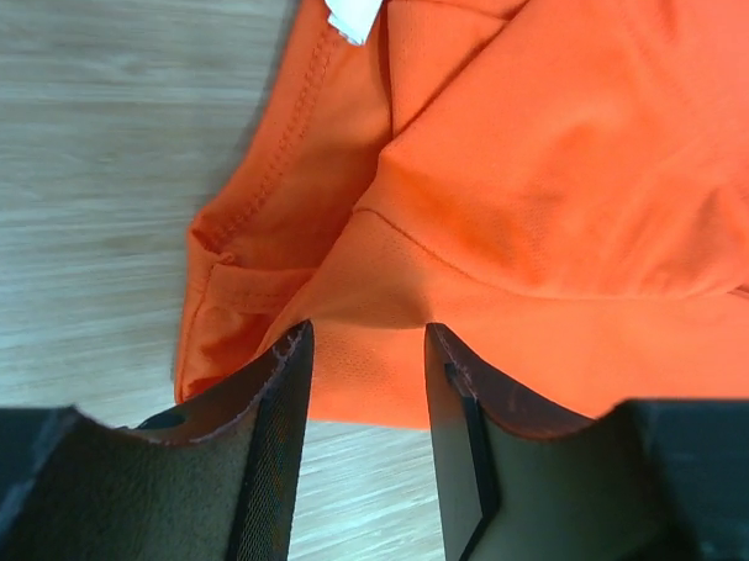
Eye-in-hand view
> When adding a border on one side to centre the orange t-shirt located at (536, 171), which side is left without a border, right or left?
Left.
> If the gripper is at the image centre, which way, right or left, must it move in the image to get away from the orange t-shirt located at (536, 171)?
Left.
